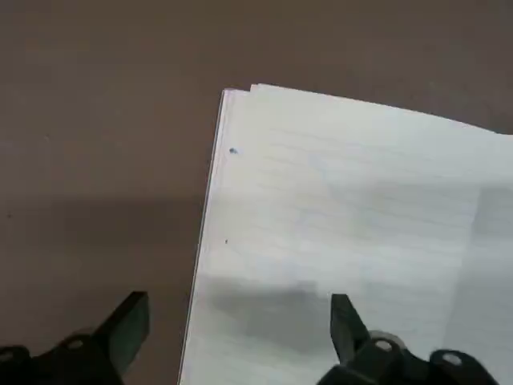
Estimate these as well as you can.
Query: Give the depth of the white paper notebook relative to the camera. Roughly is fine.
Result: The depth is 174 mm.
